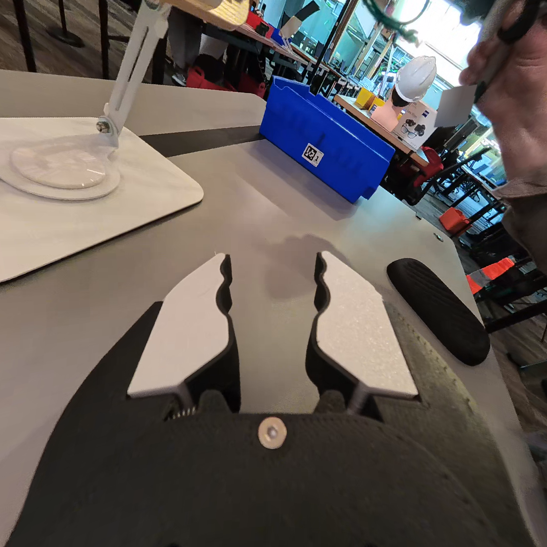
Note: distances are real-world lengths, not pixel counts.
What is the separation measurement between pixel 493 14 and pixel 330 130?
228mm

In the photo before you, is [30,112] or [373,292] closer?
[373,292]

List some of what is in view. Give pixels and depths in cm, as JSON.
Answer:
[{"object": "grey table", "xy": [266, 207], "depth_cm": 33.7}, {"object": "white stand", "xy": [74, 192], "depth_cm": 19.6}, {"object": "blue bin", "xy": [325, 142], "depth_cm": 45.6}]

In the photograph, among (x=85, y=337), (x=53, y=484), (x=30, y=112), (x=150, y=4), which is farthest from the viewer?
(x=30, y=112)

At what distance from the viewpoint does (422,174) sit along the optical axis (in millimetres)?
2050

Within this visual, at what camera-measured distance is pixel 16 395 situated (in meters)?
0.118

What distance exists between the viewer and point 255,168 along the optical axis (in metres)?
0.399

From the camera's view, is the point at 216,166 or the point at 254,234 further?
the point at 216,166

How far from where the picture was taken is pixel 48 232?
17.1cm

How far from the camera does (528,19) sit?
0.264m

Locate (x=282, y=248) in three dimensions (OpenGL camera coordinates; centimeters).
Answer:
(1.2, 3.2, -29.5)

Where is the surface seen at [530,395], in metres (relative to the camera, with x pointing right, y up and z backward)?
(2.076, -0.987, -1.855)

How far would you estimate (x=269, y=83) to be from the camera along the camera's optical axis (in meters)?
3.584

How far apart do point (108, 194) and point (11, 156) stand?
6.8 cm

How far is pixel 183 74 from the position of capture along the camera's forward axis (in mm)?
2330

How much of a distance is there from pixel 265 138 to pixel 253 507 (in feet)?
1.898

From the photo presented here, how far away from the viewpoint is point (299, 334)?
223 millimetres

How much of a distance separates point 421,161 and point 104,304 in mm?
1868
